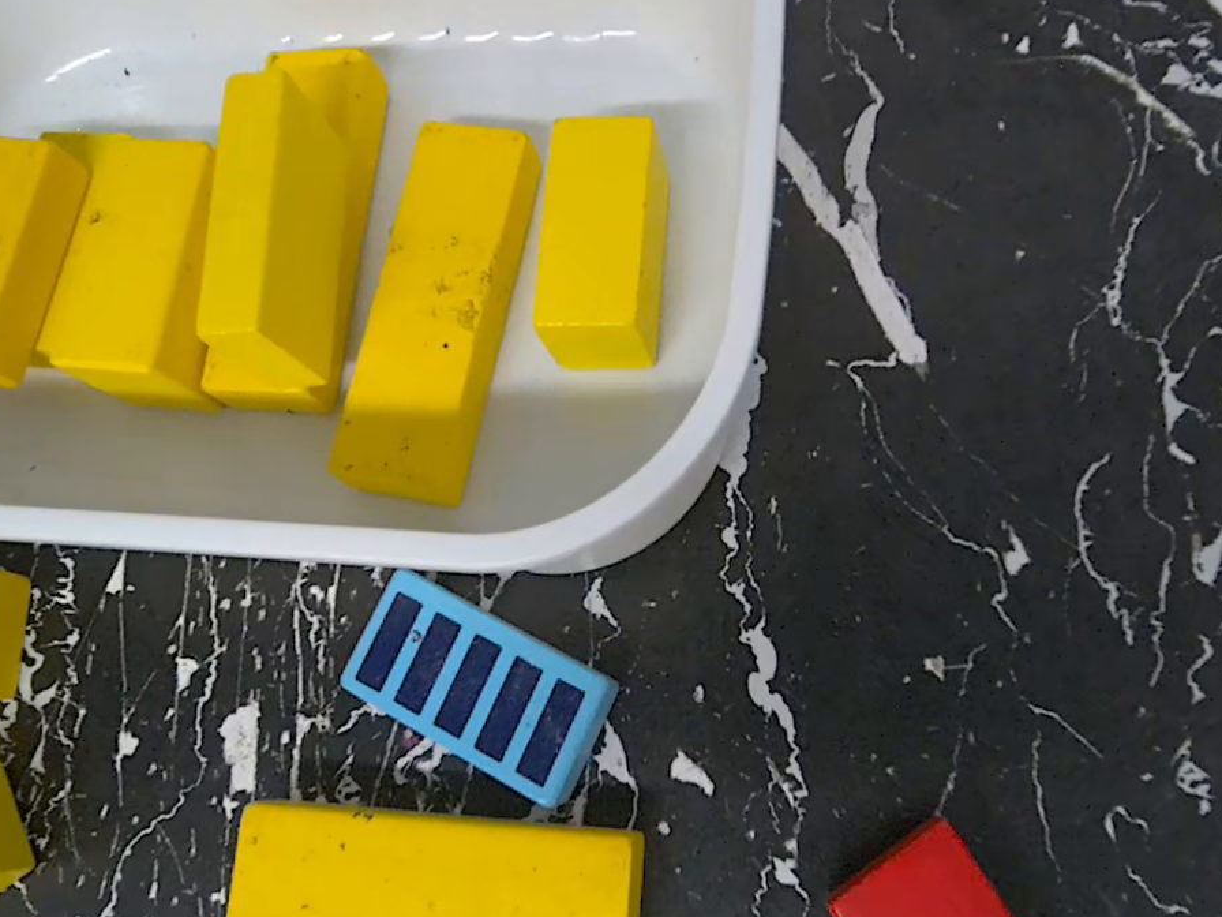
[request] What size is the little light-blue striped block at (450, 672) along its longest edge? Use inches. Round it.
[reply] 2 inches
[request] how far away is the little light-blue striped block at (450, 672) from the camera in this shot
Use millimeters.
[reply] 208 millimeters
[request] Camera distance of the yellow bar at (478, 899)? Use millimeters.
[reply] 195 millimeters
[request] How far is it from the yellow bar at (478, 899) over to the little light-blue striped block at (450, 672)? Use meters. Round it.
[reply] 0.05 meters
